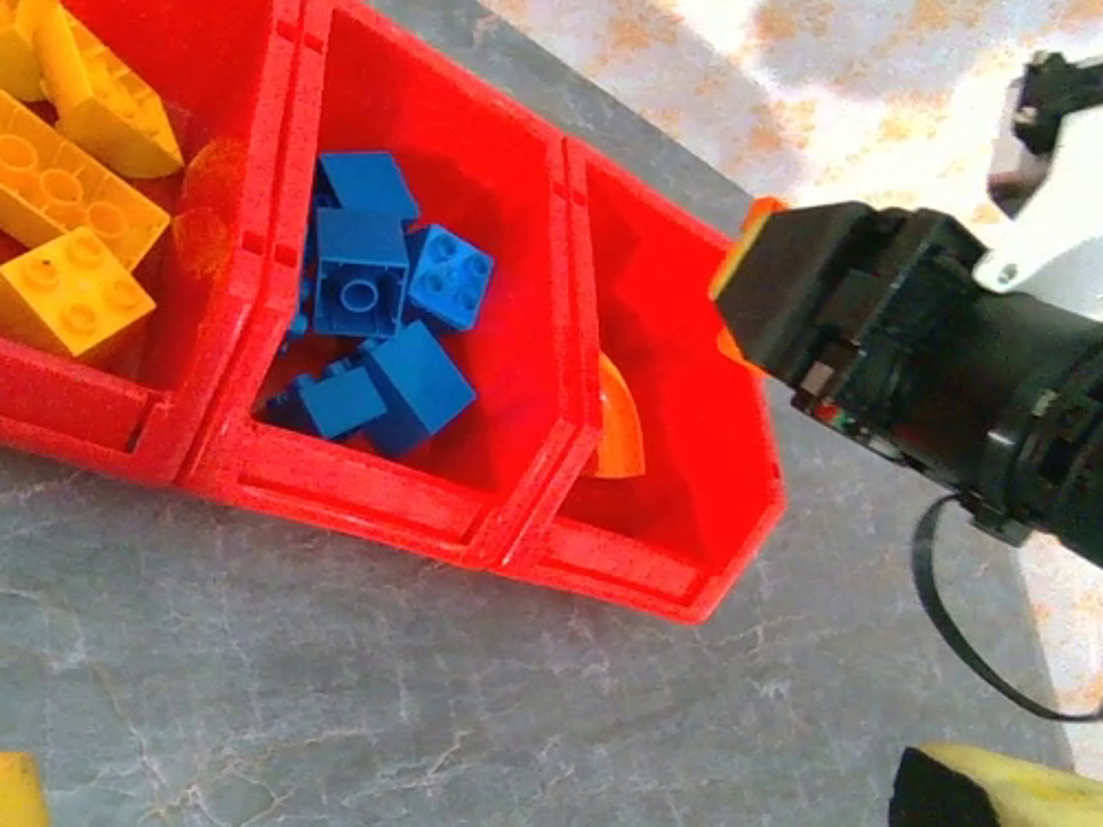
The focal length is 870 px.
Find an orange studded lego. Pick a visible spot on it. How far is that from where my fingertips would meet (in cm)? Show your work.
Where the fingertips would meet: at (462, 793), depth ≈ 9.4 cm
Orange studded lego: at (69, 300), depth ≈ 24.5 cm
Ahead = object depth − fingertip depth = 24.5 − 9.4 = 15.1 cm
Right of the fingertips ≈ -11.0 cm
Down from the fingertips ≈ -8.4 cm
Distance = √(ahead² + right² + down²) = √(15.1² + (-11.0)² + (-8.4)²) = 20.5 cm
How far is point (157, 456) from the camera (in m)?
0.25
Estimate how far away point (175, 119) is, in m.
0.33
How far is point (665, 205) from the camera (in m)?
0.39
